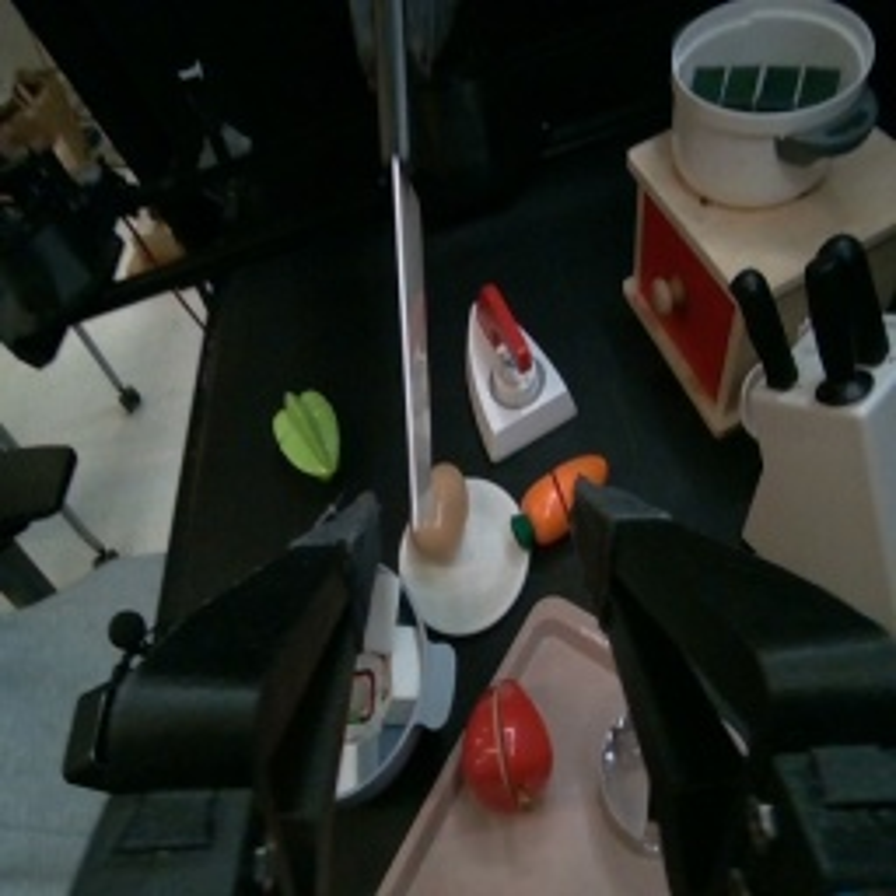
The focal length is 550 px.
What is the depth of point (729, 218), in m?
0.375
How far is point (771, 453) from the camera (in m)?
0.322
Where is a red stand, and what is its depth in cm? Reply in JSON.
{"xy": [698, 267], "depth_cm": 38.8}
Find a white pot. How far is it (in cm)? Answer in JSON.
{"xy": [771, 89], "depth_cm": 36.5}
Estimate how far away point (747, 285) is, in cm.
28.9
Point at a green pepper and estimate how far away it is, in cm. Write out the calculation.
Pixel: (309, 435)
Endpoints: (274, 435), (341, 435)
Size in pixels = 341 − 274 = 67 px
Real size ≈ 5.9 cm
Distance from the camera = focal length × real size / size in pixels = 550 × 5.9 / 67 = 48.4 cm
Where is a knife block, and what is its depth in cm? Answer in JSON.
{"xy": [834, 421], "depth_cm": 27.4}
